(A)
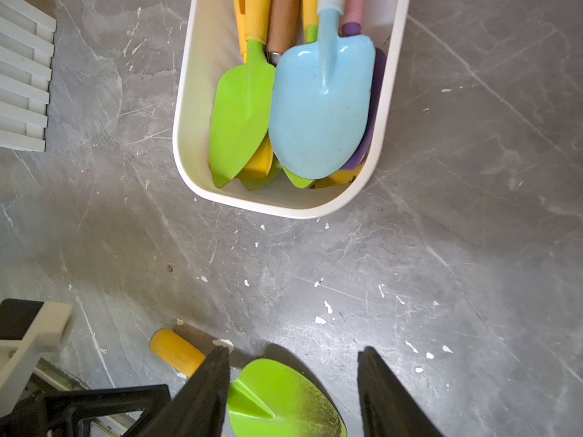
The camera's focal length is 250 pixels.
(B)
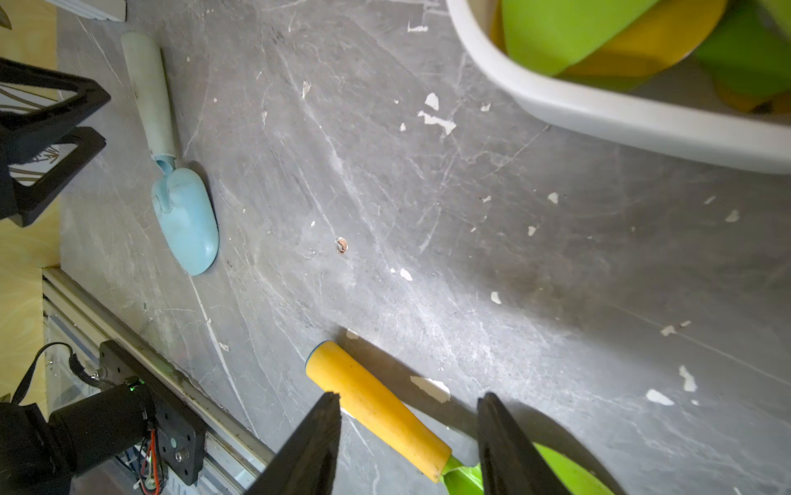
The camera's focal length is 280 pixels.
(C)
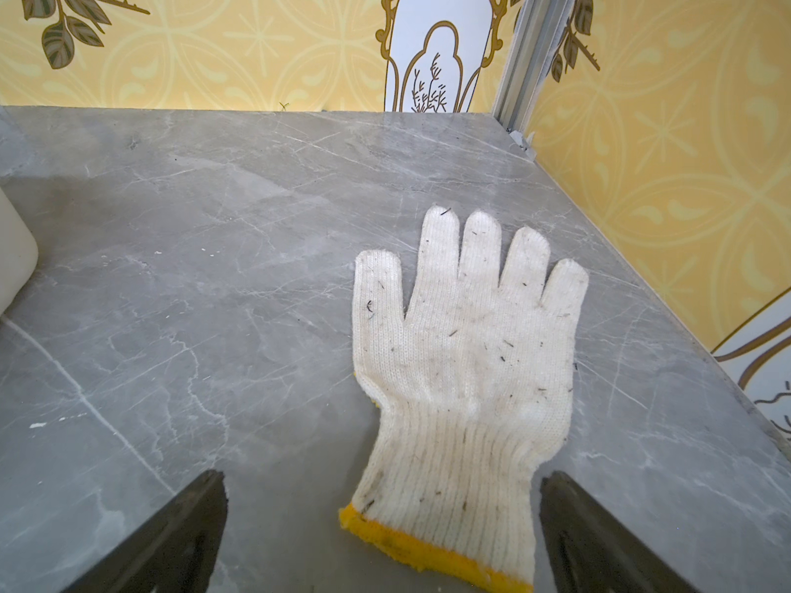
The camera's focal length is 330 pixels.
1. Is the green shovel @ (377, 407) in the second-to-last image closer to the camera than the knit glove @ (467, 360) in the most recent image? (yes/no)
yes
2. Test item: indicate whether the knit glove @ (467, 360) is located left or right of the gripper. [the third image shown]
right
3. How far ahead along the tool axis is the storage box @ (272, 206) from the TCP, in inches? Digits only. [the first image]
3.5
